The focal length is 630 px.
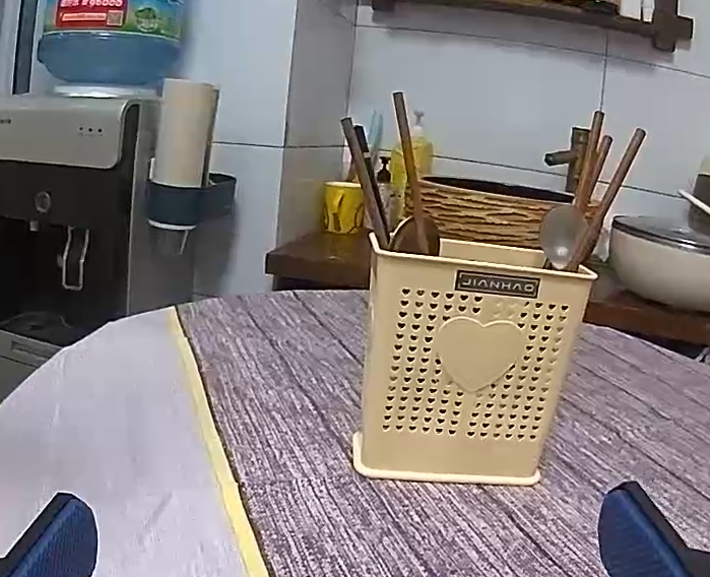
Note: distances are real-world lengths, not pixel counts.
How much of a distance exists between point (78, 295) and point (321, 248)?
1.467ft

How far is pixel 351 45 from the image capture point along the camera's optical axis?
1.38 m

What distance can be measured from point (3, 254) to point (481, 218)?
81.6 cm

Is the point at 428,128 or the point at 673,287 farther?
the point at 428,128

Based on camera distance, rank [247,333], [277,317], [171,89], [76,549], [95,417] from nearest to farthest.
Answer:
[76,549]
[95,417]
[247,333]
[277,317]
[171,89]

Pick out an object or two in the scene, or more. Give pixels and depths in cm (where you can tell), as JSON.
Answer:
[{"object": "white strip", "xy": [142, 548], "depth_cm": 29.8}, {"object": "water dispenser", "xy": [81, 222]}, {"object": "cream perforated utensil holder", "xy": [464, 365], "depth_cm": 38.0}]

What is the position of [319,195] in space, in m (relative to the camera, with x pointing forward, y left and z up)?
(1.311, 0.075, 0.197)

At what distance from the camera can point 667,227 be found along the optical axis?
1.00 metres

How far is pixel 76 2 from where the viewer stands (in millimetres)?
847

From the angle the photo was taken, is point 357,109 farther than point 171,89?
Yes

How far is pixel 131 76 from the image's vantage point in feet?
3.12

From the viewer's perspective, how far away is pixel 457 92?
1.37 meters

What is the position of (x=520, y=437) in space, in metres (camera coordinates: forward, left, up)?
(0.400, -0.111, -0.099)

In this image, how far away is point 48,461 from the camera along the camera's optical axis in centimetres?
36.0

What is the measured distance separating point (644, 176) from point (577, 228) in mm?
1064

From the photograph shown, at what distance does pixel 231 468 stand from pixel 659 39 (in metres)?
1.30

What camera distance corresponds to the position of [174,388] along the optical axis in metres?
0.49

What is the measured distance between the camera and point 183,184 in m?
0.92
